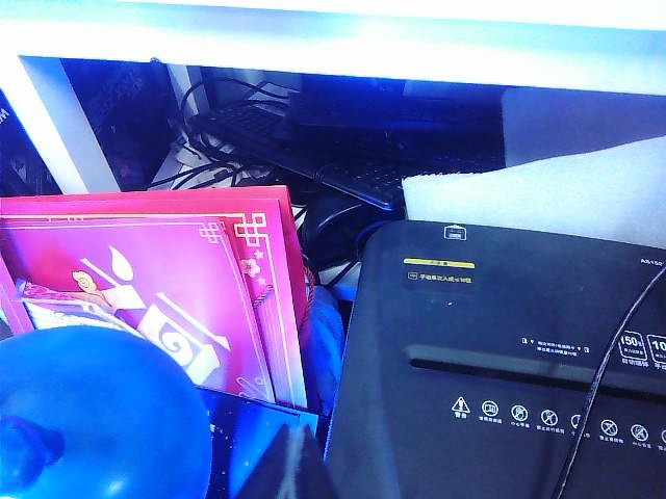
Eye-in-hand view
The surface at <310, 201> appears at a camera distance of 69.0cm.
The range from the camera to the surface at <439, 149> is 70.5cm.
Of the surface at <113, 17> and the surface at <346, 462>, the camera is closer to the surface at <346, 462>.
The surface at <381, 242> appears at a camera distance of 48.0cm.
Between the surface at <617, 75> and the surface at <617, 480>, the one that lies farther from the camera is the surface at <617, 75>.
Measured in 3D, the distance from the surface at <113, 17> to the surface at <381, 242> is 31.2cm.
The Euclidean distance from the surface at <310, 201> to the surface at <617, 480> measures 49.1cm.
